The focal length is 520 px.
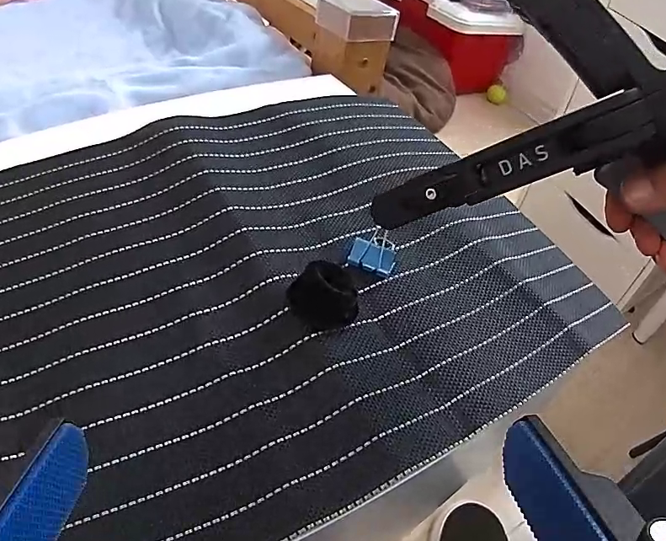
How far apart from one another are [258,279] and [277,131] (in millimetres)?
158

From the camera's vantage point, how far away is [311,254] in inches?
11.82

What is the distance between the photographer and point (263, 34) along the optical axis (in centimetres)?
56.1

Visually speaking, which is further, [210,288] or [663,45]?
[663,45]

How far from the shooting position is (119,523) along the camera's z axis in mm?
176

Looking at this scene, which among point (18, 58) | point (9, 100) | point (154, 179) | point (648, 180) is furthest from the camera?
point (18, 58)

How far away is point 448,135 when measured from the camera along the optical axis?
142.7 cm

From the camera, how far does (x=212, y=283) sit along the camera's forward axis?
0.271 metres

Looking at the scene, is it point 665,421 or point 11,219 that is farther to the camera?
point 665,421

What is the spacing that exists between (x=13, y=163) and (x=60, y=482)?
312 millimetres

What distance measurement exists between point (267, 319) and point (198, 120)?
0.194 meters

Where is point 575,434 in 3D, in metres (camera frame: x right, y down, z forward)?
(0.434, 0.285, 0.817)

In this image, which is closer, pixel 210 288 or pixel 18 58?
pixel 210 288

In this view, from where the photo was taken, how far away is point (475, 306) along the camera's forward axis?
29.6 cm

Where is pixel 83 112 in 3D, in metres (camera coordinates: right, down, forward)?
(-0.236, -0.154, 0.440)

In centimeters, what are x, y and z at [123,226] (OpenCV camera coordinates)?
(-12.4, -2.7, 29.1)

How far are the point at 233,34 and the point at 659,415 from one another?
3.349 ft

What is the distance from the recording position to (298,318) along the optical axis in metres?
0.261

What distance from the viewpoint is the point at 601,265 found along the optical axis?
1.008 metres

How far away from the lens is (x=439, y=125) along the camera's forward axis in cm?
141.7

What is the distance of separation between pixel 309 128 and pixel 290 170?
57mm

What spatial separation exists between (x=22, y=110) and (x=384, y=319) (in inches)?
16.74

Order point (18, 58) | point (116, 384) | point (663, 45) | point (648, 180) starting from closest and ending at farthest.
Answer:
point (648, 180) < point (116, 384) < point (18, 58) < point (663, 45)
